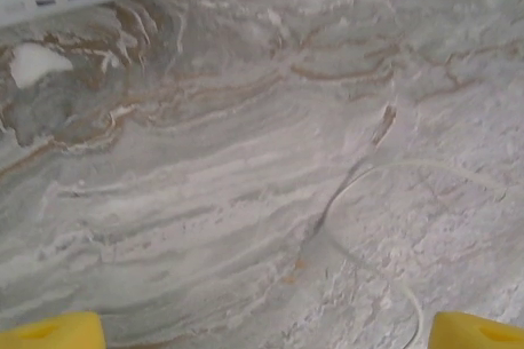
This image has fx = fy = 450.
As viewed by the camera, the small white scrap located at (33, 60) sits, relative to the gripper fingers, on the left.
Gripper direction (vertical, image) to get closer to the small white scrap: up.
